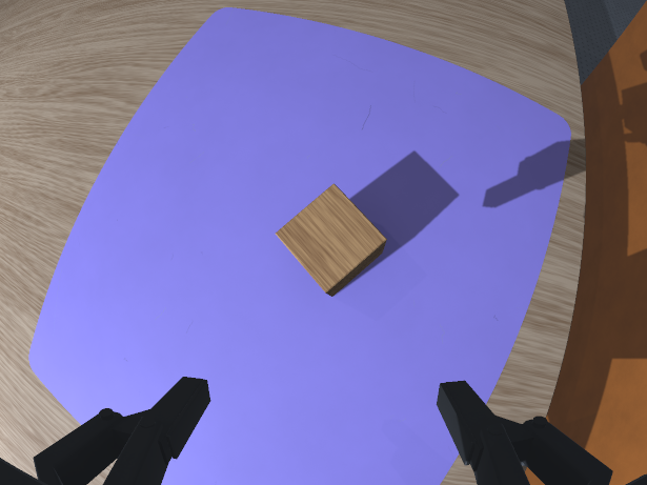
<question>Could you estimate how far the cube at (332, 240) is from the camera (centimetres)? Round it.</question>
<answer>Maybe 19 centimetres.</answer>
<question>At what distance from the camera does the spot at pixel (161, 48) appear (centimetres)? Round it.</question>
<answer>Somewhere near 30 centimetres.</answer>
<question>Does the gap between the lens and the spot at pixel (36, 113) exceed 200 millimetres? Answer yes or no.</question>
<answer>Yes.</answer>
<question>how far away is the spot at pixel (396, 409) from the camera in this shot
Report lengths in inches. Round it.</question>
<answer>8 inches.</answer>
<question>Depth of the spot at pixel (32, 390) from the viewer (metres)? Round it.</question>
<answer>0.24 metres, roughly.</answer>
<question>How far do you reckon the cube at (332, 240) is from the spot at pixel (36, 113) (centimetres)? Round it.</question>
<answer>45 centimetres</answer>
